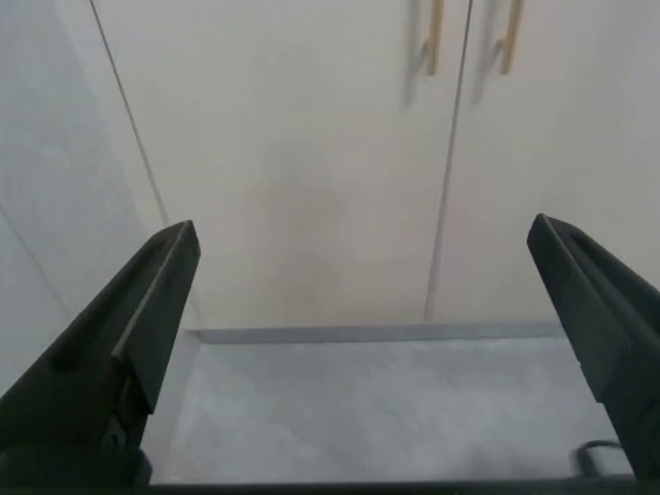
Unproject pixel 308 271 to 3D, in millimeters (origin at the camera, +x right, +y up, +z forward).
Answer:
(-34, -39, 720)

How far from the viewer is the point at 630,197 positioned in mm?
643

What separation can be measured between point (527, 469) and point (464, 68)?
0.617 meters

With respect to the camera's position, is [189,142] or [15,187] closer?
[15,187]

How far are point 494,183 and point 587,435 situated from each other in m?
0.467

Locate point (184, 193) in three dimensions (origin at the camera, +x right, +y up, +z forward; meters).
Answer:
(-0.201, 0.075, 0.620)

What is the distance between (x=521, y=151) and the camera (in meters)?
0.594

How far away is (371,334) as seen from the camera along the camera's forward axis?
89.6 cm

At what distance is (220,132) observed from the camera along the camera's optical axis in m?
0.567

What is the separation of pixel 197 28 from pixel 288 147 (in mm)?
172

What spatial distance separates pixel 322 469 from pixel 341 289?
0.966 ft

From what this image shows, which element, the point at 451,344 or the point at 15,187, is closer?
the point at 15,187

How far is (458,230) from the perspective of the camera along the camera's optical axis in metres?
0.677

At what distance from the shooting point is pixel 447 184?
24.60 inches

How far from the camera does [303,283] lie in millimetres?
737

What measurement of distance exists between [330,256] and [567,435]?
0.503 meters

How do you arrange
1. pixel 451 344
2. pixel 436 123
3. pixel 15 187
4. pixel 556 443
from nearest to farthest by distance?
pixel 15 187, pixel 436 123, pixel 556 443, pixel 451 344

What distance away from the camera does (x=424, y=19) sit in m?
0.488

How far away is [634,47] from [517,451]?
1.998 ft

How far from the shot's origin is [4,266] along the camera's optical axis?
39.4 centimetres

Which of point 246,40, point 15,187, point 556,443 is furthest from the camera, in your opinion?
point 556,443

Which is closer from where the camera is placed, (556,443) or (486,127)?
(486,127)

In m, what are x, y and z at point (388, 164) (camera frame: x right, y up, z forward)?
(0.079, 0.112, 0.602)
